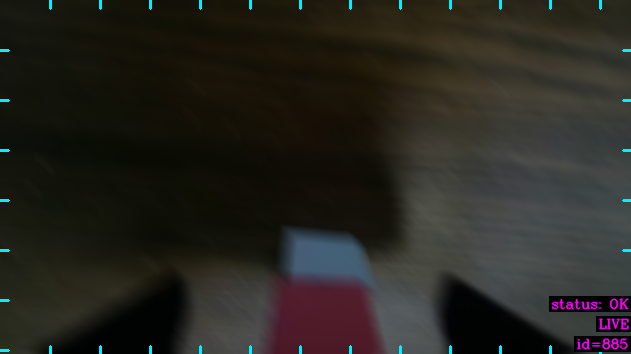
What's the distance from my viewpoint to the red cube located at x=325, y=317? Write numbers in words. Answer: eight centimetres
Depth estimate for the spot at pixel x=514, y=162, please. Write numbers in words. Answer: eleven centimetres
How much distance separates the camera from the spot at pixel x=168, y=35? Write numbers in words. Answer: ten centimetres
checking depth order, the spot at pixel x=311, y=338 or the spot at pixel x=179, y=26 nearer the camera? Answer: the spot at pixel x=311, y=338
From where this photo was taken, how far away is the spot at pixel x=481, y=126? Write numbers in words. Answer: eleven centimetres
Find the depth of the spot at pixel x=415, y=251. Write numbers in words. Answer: twelve centimetres
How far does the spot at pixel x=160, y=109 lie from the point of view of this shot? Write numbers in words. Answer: ten centimetres
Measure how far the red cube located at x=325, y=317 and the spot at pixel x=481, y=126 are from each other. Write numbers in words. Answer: eight centimetres
